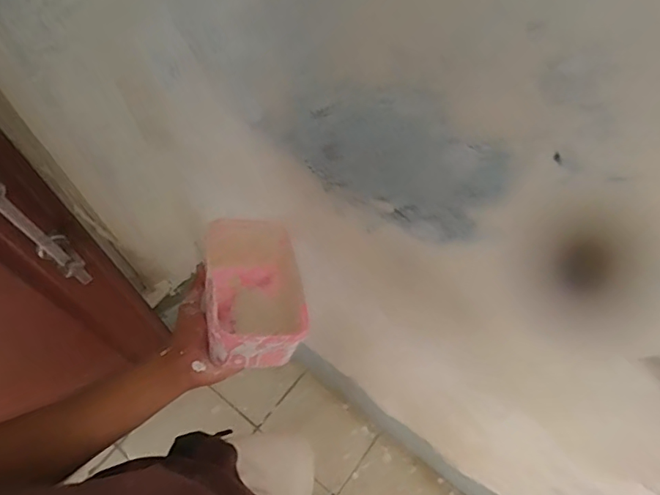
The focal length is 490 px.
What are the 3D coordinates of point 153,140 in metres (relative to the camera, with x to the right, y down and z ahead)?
(-0.323, -0.197, 0.901)

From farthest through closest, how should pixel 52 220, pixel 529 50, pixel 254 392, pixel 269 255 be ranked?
pixel 254 392 > pixel 52 220 > pixel 269 255 > pixel 529 50

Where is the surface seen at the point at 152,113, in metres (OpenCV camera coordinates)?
(-0.300, -0.228, 0.833)

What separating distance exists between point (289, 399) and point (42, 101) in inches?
42.47

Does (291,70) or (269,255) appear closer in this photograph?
(291,70)

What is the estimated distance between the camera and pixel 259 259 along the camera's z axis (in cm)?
67.5

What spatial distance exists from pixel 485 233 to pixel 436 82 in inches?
6.36

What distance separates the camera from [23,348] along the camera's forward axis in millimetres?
858

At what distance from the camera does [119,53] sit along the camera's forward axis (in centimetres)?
76.6

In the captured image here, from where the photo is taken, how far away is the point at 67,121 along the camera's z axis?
825mm

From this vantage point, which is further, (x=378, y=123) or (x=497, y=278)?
(x=497, y=278)

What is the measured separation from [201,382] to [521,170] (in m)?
0.405

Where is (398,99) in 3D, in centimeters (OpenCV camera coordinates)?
(5.9, -12.8, 42.4)

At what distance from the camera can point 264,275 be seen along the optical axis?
681 mm

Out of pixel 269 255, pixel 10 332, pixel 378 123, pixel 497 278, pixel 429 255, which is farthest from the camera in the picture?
pixel 10 332

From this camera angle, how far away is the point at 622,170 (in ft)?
1.099

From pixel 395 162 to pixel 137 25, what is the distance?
0.486 meters

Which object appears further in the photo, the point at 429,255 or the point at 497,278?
the point at 429,255

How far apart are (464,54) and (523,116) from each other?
2.40 inches

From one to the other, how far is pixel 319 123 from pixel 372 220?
0.145 meters

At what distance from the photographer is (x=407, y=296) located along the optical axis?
0.801 m

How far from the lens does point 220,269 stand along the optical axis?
0.658 metres

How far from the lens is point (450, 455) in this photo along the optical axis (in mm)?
1173
